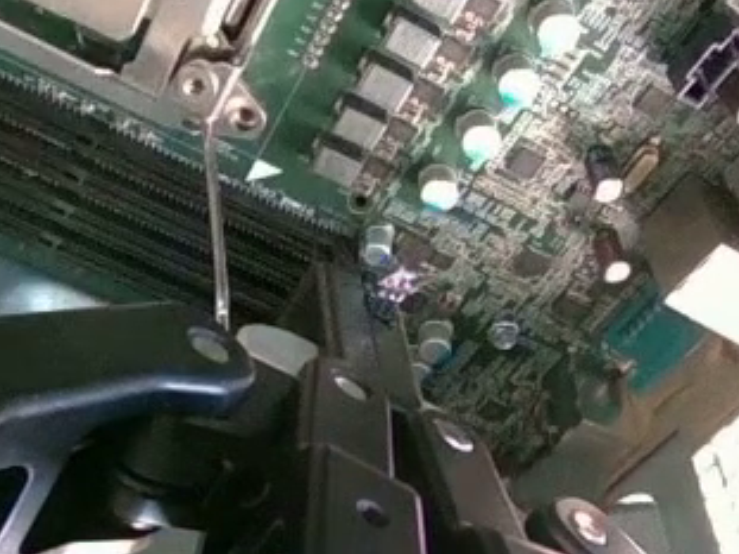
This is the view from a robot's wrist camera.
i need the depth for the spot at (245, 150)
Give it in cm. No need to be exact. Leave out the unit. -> 21
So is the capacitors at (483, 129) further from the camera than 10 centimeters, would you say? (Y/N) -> Y
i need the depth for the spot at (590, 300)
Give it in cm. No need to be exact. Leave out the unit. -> 24
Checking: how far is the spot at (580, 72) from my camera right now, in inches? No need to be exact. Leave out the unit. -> 8
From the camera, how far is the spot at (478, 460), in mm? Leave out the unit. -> 123
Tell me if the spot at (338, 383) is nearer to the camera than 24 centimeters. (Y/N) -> Y
